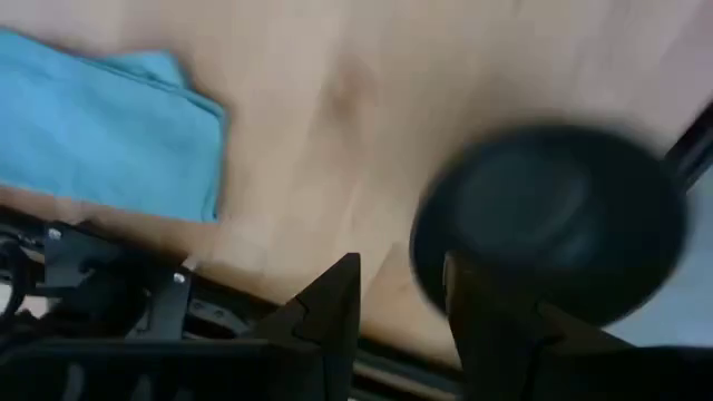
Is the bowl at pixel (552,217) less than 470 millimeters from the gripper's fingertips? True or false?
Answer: True
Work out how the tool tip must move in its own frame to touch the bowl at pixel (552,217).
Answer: Right by 136 millimeters, then down by 48 millimeters, then forward by 158 millimeters
